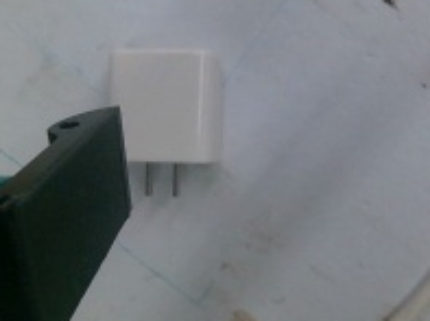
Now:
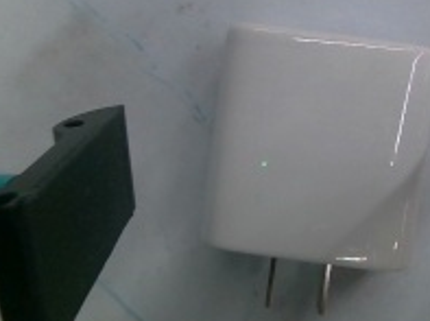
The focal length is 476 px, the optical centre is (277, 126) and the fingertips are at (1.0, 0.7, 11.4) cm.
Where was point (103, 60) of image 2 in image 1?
[61, 80]
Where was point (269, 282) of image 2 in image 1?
[147, 178]
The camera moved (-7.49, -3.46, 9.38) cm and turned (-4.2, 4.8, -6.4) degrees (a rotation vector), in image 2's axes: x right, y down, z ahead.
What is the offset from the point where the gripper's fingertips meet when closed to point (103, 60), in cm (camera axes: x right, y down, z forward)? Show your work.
Same point in image 1: (61, 80)
Lens distortion: small
Corrected for the turn = (61, 80) rotated by (4.2, -4.8, 6.4) degrees = (17, 14)
Parallax in x = 17 - 103 = -86 px
Pixels from centre = 17 - 277 = -260 px
Depth = (focal length × move right - pixels from centre × move ahead) / parallax = (476 × (-7.49) - (-260) × 9.38) / (-86) = (-3565.24 - (-2438.8)) / (-86) = -1126.44 / (-86) = 13.1 cm
Right of the camera = (x - centre x) × depth / focal length = (103 - 277) × 13.1 / 476 = -4.8 cm
Down from the camera = (y - centre y) × depth / focal length = (60 - 126) × 13.1 / 476 = -1.8 cm
Offset = (right, down, depth) - fingertips = (-4.8, -1.8, 13.1) - (1.0, 0.7, 11.4) = (-5.8, -2.5, 1.7) cm
Between the fingers? no
